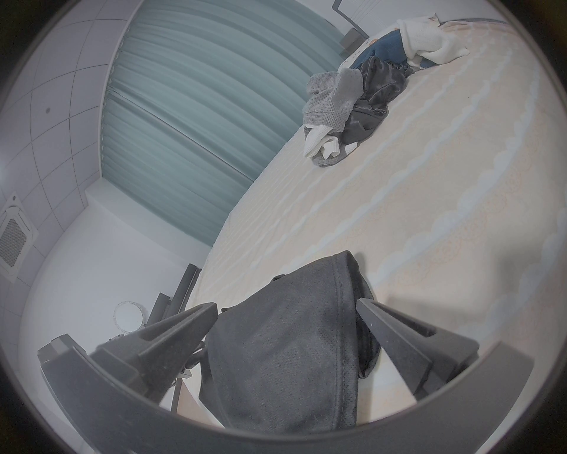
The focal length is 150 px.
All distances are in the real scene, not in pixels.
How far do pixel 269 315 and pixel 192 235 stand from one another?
277.8 cm

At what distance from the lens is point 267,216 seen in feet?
1.469

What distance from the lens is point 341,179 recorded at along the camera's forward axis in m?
0.236

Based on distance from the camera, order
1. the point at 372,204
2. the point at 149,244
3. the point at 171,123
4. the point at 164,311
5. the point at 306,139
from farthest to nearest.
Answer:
the point at 149,244, the point at 164,311, the point at 171,123, the point at 306,139, the point at 372,204

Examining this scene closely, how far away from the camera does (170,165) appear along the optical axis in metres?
1.586

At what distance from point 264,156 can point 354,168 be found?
1.478 meters

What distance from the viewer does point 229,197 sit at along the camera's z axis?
74.49 inches

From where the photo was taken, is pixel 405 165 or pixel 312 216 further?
pixel 312 216

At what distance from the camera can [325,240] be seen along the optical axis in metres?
0.197

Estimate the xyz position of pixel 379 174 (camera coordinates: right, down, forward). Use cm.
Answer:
(12.3, -6.8, 16.9)

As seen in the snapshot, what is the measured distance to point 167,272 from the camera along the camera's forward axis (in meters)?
2.133

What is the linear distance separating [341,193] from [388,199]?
0.267 feet

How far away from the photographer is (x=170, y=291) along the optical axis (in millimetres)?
2015

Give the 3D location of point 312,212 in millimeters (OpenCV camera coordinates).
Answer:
(50, -25, 257)

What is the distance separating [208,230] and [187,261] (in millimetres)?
615

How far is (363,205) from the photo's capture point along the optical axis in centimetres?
17.0

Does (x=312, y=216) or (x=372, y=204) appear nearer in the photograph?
(x=372, y=204)

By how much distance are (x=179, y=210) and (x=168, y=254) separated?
2.442ft

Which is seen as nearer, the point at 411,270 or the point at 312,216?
the point at 411,270

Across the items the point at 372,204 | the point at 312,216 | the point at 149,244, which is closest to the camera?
the point at 372,204

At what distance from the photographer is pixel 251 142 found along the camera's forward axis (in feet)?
4.661

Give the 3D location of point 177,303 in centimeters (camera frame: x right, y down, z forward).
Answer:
(-153.6, 111.3, 182.1)

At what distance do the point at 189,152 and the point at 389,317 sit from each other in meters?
2.034
